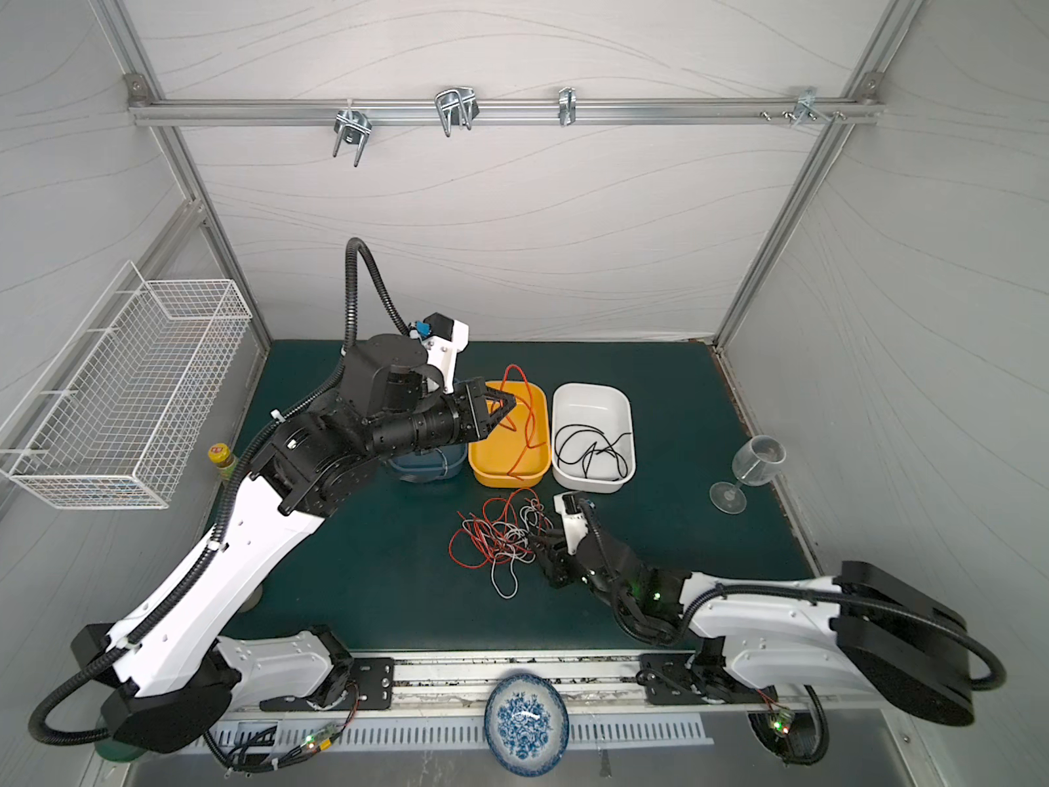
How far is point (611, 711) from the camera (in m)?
0.73
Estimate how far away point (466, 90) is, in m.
0.79
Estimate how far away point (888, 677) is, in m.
0.43
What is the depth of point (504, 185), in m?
0.93
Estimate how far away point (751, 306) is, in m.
1.15
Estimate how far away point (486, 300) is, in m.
1.16
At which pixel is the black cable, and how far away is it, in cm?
(615, 453), 102.3 cm
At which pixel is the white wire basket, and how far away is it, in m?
(109, 422), 0.685 m
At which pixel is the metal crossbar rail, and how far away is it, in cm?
(336, 113), 78.7 cm
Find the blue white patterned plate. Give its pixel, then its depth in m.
(527, 719), 0.712 m
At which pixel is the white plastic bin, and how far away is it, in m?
(593, 435), 1.067 m
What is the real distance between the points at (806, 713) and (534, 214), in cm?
97.2
